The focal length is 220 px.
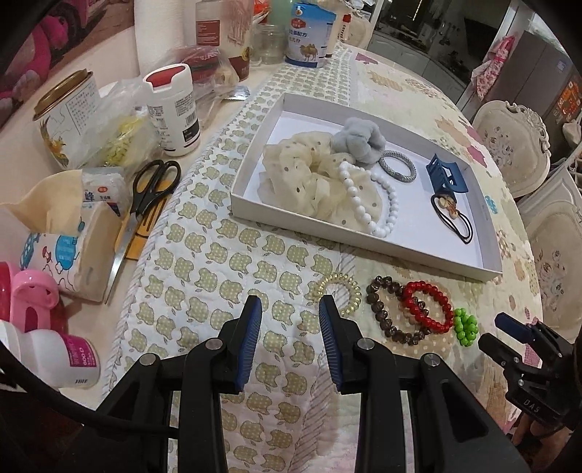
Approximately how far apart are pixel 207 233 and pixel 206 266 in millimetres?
31

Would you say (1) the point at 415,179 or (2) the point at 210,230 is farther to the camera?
(1) the point at 415,179

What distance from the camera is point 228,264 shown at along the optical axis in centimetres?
18.5

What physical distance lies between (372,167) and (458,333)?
226mm

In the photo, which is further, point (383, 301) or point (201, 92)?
point (201, 92)

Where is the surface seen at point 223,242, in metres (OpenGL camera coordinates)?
(-0.060, 0.002, -0.193)

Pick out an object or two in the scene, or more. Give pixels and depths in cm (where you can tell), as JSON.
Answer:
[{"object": "white tray", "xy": [251, 203], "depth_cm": 17.9}, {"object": "tissue pack", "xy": [66, 247]}, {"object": "cream scrunchie", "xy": [302, 174], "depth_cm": 19.4}, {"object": "grey scrunchie", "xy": [358, 143], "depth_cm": 21.0}, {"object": "clear coil hair tie", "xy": [340, 293]}]

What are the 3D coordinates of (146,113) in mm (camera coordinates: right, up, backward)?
(-162, 147, -180)

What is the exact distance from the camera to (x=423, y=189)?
26.4 cm

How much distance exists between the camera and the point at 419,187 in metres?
0.263

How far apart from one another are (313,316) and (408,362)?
11.2 cm

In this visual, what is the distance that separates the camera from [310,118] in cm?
29.3

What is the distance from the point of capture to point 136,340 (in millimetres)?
142

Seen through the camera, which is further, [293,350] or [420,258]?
[420,258]

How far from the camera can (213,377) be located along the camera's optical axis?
6.3 cm

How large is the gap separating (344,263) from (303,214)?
59 mm

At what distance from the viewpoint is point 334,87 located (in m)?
0.367

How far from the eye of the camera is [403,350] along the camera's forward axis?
0.563ft
